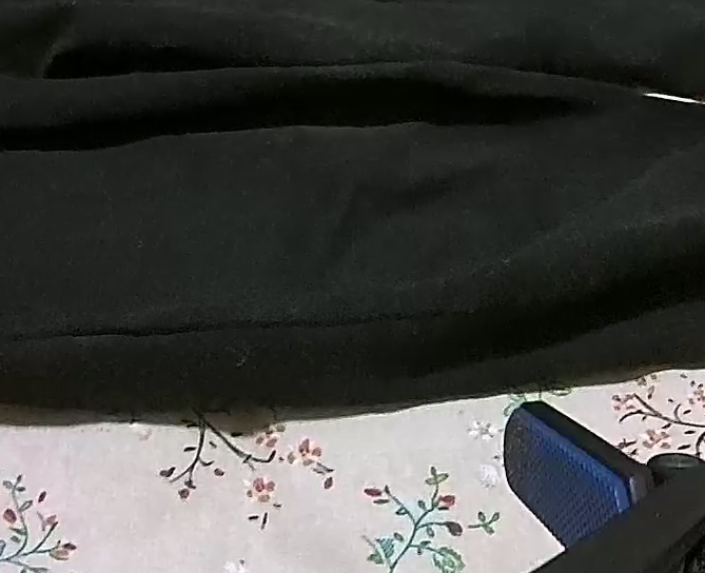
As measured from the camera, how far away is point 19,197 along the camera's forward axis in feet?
0.967

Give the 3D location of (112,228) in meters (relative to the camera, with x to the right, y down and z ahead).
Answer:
(-0.089, -0.021, 0.282)

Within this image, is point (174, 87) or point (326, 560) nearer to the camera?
point (326, 560)

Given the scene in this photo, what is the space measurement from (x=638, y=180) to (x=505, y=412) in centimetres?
12.4

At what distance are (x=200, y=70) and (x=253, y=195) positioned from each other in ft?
0.242

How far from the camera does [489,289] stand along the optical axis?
254 millimetres

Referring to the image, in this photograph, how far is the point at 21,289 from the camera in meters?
0.262

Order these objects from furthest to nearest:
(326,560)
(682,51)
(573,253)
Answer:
(682,51) > (573,253) > (326,560)

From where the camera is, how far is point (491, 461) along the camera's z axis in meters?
0.242

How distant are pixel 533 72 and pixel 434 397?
0.189 meters

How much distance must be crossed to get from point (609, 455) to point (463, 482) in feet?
0.423

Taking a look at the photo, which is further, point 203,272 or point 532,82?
point 532,82

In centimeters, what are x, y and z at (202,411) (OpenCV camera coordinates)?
(-4.8, 4.1, 25.0)

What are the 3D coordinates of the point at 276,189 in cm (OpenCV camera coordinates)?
(-2.9, -3.8, 30.1)

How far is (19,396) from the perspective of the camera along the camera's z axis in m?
0.240

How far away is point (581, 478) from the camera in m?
0.113

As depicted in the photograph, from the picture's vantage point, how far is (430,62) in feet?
1.107

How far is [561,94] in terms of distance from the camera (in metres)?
0.345

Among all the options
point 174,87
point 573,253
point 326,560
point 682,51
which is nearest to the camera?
point 326,560

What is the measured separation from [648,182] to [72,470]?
0.245 metres

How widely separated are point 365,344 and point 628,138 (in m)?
0.172

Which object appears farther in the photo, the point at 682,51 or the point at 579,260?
the point at 682,51

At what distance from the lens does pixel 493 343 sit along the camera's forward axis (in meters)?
0.259
